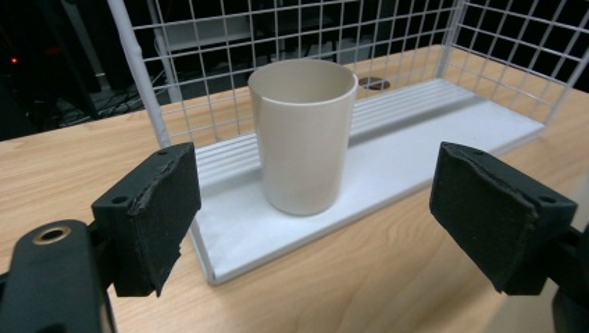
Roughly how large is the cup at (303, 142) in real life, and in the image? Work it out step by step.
Physical size ≈ 11.7 cm
Endpoints: (303, 60), (303, 214)
Apparent size = 214 - 60 = 154 px
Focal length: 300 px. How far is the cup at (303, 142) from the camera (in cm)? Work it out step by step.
Distance = focal length · physical size / apparent size = 300 · 11.7 / 154 = 22.8 cm
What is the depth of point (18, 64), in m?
1.483
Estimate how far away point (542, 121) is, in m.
0.393
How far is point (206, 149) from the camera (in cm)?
31.1
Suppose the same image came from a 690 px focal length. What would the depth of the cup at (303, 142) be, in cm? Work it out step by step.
Distance = focal length · physical size / apparent size = 690 · 11.7 / 154 = 52.4 cm
